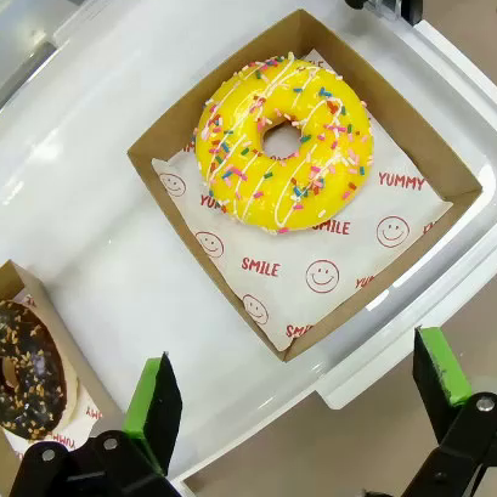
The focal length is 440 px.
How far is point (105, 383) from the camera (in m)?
0.247
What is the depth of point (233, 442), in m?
0.211
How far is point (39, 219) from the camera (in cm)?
27.3
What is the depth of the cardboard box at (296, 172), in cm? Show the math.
Physical span ~ 14.7 cm
Opposite edges: (211, 71), (389, 284)
Span in pixels = sqrt((389 - 211)**2 + (284 - 71)**2) = 278 px
Distance from the camera = focal length * physical span / span in pixels = 440 * 14.7 / 278 = 23.3 cm
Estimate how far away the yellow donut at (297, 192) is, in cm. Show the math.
Physical span ~ 9.0 cm
Opposite edges: (205, 110), (364, 180)
Span in pixels = sqrt((364 - 205)**2 + (180 - 110)**2) = 174 px
Distance from the camera = focal length * physical span / span in pixels = 440 * 9.0 / 174 = 22.8 cm
